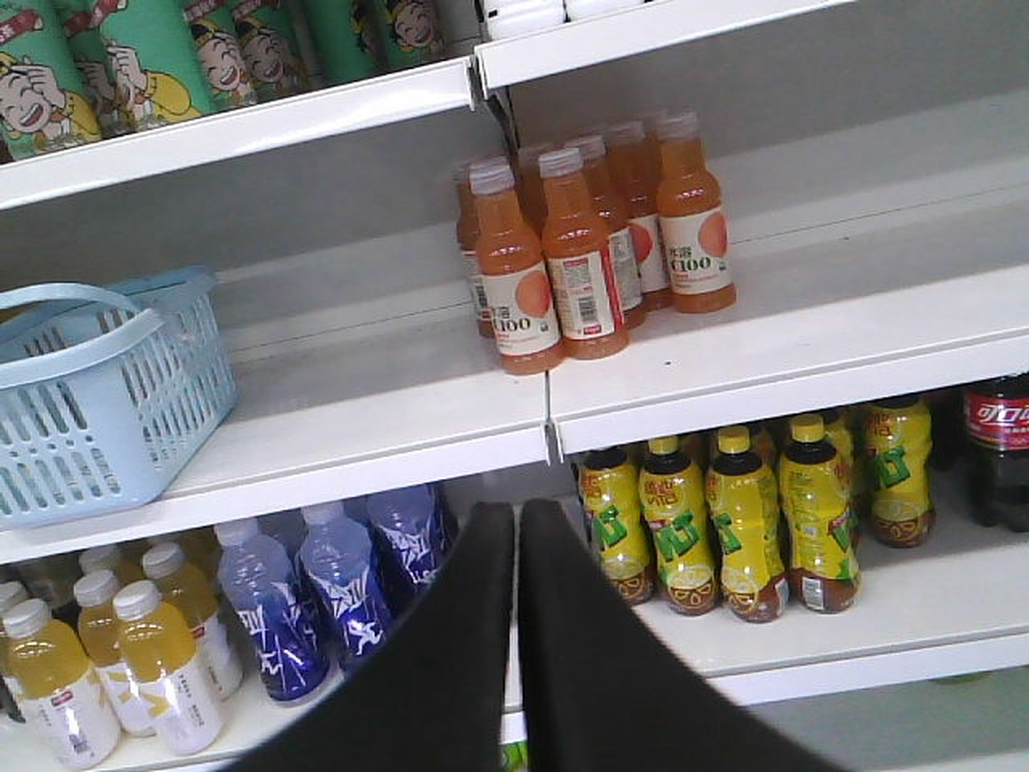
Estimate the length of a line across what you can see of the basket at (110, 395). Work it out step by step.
True size ~ 18.8 cm
Edge pixels: (98, 288), (123, 508)
Apparent size = sqrt((123 - 98)**2 + (508 - 288)**2) = 221 px
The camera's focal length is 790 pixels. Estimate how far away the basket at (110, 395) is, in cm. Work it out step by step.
Distance = focal length * true size / apparent size = 790 * 18.8 / 221 = 67.2 cm
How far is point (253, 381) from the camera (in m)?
0.94
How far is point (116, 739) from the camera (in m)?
0.85
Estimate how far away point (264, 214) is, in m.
0.96
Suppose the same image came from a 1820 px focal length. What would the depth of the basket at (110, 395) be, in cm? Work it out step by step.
Distance = focal length * true size / apparent size = 1820 * 18.8 / 221 = 154.8 cm
